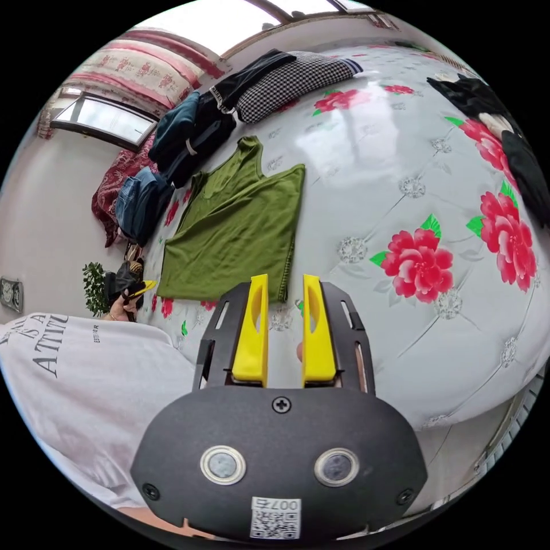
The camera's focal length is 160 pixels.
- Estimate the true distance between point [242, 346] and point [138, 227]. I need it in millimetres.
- I get 1005 millimetres.
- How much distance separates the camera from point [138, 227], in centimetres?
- Roughly 66.4 centimetres.
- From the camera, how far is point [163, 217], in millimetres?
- The camera is 703 millimetres from point [163, 217].
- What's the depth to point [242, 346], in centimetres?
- Point [242, 346] sits about 7.0 centimetres away.
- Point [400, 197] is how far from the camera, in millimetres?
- Estimated at 143 millimetres.
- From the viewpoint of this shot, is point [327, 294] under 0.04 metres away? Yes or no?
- No
